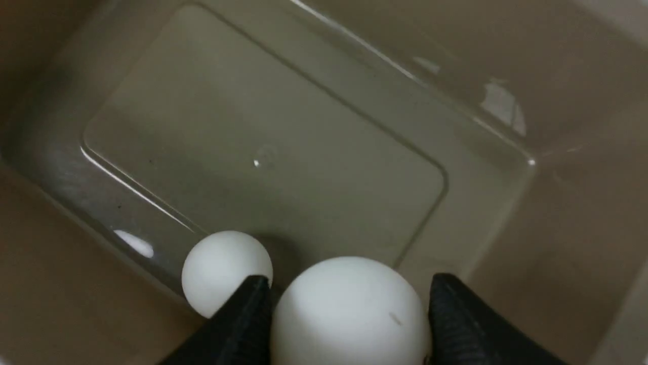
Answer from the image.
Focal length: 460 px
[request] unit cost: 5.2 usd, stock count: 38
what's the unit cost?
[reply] 5.2 usd
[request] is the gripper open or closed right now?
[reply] it looks partly open, with its two dark fingers apart around something white and round.
[request] Is point x=366, y=69 more in the foreground than point x=147, y=337? Write 1 for yes and 0 for no.
[reply] 0
[request] Which is further off, the ball at x=349, y=309 or point x=469, y=31?
[reply] point x=469, y=31
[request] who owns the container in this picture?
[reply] can't tell from the photo
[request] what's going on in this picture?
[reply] two dark gripper fingers are around a white ball inside a plastic container, with another white ball sitting nearby.
[request] Given 15 cm, is point x=306, y=209 nearer the camera than that? Write 1 for yes and 0 for no.
[reply] 0
